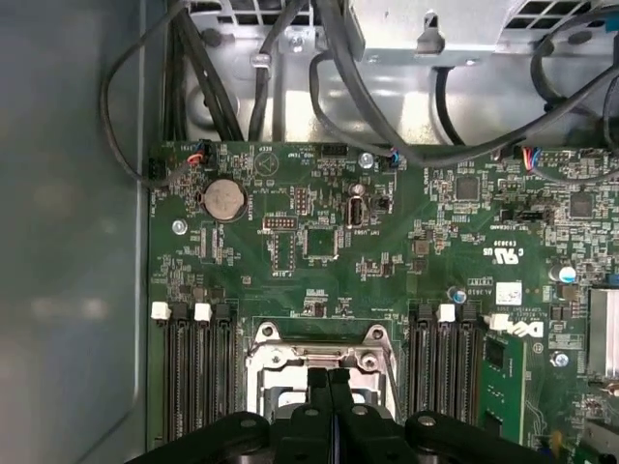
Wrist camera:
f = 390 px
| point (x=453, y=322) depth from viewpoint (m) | 0.19 |
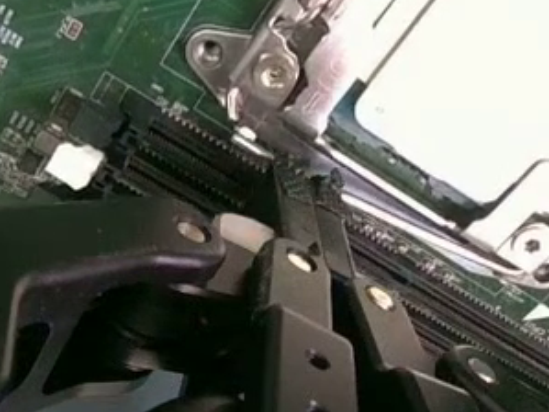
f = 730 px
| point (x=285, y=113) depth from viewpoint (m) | 0.15 |
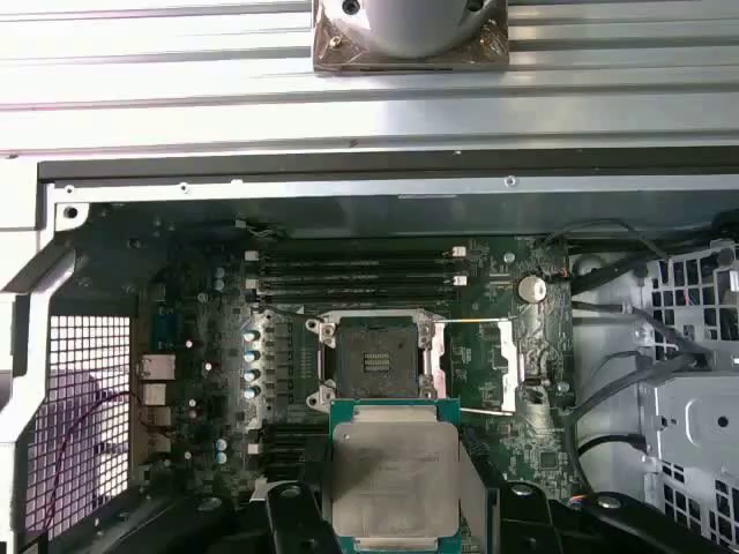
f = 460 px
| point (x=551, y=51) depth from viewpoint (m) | 0.37 |
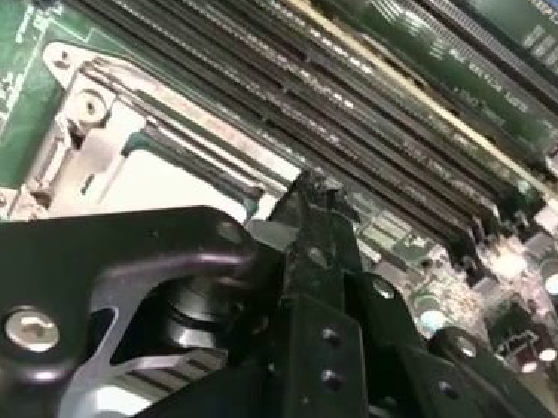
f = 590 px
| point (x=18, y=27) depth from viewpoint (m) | 0.16 |
